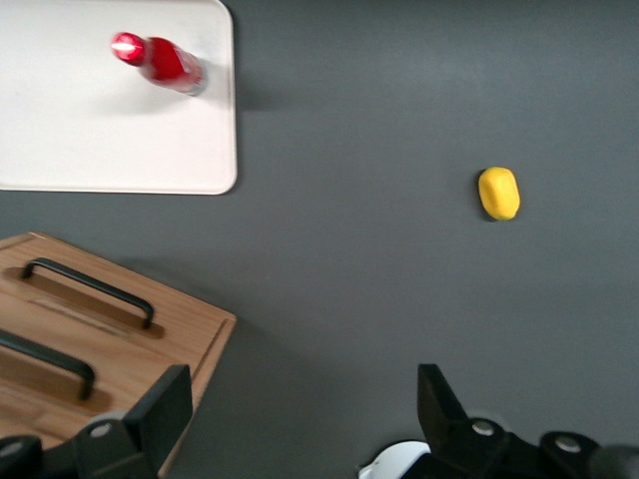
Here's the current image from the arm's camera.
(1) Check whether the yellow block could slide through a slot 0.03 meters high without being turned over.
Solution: No
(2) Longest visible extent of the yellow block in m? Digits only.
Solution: 0.08
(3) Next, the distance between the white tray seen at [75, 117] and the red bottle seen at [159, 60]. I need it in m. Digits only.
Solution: 0.23
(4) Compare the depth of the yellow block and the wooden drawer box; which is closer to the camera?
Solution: wooden drawer box
